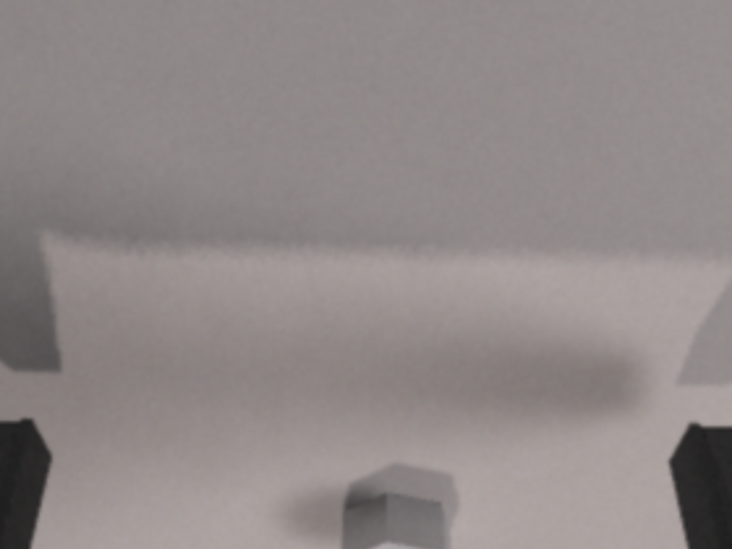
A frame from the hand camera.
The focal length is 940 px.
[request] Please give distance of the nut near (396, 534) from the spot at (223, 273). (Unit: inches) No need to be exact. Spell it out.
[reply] Two inches.
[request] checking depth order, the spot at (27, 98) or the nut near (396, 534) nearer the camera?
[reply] The spot at (27, 98).
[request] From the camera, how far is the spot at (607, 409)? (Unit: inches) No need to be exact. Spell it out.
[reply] Five inches.
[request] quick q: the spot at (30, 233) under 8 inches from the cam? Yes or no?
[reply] Yes.
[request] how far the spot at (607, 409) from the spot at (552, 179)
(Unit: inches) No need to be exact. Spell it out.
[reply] Two inches.
